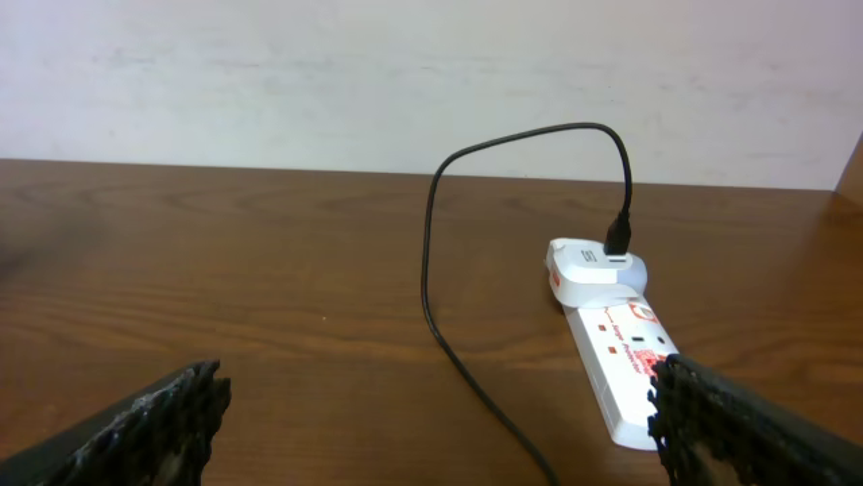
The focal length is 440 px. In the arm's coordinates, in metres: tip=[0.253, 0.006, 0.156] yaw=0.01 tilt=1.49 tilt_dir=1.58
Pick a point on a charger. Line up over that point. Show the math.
Charger: pixel (595, 274)
Going straight down, the gripper lands: below the picture
Gap right in the picture ~ 0.125 m
Gap up in the picture ~ 0.210 m
Picture right, in the arm's axes = (cos(yaw), sin(yaw)) = (cos(0.01), sin(0.01)) = (1.000, 0.010)
Picture up, in the arm's axes = (-sin(yaw), cos(yaw)) = (-0.010, 1.000)
Move = gap right * picture right + gap up * picture up = 0.125 * (1.000, 0.010) + 0.210 * (-0.010, 1.000) = (0.123, 0.211) m
New position = tip + move = (0.253, 0.006) + (0.123, 0.211) = (0.376, 0.217) m
Distance to move = sqrt(0.123**2 + 0.211**2) = 0.244 m
Lined up before the move (within 0.02 m)? 0.244 >= 0.02, so no
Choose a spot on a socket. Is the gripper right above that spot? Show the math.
Socket: pixel (614, 338)
Going straight down, the gripper lands: below the picture
Gap right in the picture ~ 0.132 m
Gap up in the picture ~ 0.173 m
Picture right, in the arm's axes = (cos(yaw), sin(yaw)) = (cos(0.01), sin(0.01)) = (1.000, 0.010)
Picture up, in the arm's axes = (-sin(yaw), cos(yaw)) = (-0.010, 1.000)
Move = gap right * picture right + gap up * picture up = 0.132 * (1.000, 0.010) + 0.173 * (-0.010, 1.000) = (0.130, 0.174) m
New position = tip + move = (0.253, 0.006) + (0.130, 0.174) = (0.383, 0.180) m
Distance to move = sqrt(0.130**2 + 0.174**2) = 0.217 m
Lined up (within 0.02 m)? 0.217 >= 0.02, so no
